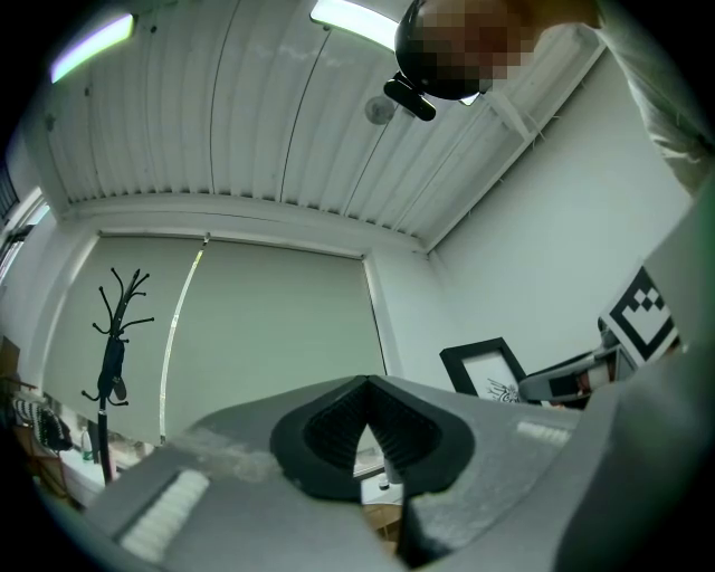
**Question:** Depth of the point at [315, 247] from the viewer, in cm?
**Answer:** 179.0 centimeters

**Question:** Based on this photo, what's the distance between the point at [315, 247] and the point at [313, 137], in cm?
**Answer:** 106.3 centimeters

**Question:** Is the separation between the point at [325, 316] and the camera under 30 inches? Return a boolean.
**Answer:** false

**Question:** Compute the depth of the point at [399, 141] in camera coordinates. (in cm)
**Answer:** 116.7 centimeters

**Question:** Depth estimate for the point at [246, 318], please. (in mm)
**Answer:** 1166 millimeters

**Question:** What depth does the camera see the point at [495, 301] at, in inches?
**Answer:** 58.9 inches

